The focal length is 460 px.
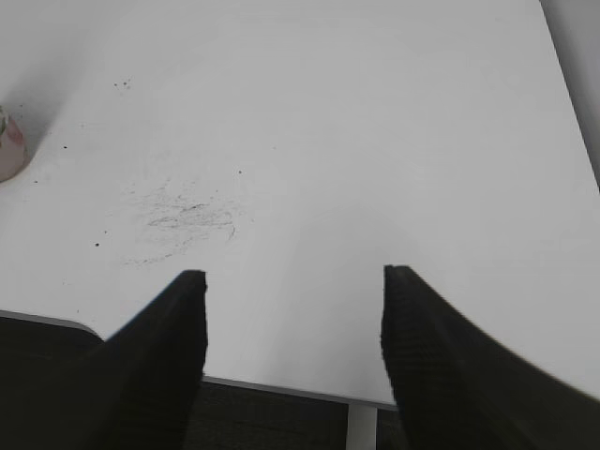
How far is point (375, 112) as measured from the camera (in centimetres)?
49.5

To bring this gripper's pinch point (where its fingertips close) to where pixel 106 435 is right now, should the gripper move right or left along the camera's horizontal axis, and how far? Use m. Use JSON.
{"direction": "left", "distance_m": 0.024}

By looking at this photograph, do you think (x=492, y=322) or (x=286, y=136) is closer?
(x=492, y=322)

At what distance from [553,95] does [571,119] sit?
0.128 feet

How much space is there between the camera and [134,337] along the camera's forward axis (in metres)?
0.09

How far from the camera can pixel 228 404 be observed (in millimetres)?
1050

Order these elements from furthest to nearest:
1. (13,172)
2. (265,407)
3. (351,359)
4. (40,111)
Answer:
(265,407) > (40,111) > (13,172) > (351,359)

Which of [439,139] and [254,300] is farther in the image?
[439,139]

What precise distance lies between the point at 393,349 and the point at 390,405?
0.25m

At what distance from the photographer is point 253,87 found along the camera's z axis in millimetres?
507

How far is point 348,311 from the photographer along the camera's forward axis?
1.203 ft

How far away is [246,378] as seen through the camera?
0.33 meters

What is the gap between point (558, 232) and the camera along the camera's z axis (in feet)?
1.38

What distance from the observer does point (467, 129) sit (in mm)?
489

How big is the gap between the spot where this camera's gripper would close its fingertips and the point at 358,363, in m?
0.24

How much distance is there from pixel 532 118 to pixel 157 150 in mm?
397

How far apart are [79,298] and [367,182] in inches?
10.51

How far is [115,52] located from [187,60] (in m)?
0.08

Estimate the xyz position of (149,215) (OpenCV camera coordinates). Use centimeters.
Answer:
(-13.4, 0.7, 40.6)

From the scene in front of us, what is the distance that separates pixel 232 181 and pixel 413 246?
176 millimetres

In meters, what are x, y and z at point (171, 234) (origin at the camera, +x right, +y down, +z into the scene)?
(-0.113, 0.023, 0.396)

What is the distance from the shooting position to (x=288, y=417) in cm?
104.3

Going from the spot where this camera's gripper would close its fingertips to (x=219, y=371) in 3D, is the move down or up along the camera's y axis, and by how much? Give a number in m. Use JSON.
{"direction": "down", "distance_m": 0.093}

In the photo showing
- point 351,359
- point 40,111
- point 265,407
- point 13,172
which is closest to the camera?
point 351,359

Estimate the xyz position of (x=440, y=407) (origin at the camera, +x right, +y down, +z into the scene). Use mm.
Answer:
(24, 35, 81)

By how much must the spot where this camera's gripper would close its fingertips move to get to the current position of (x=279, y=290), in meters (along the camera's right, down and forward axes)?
(-0.017, 0.042, 0.252)

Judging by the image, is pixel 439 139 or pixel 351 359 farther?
pixel 439 139
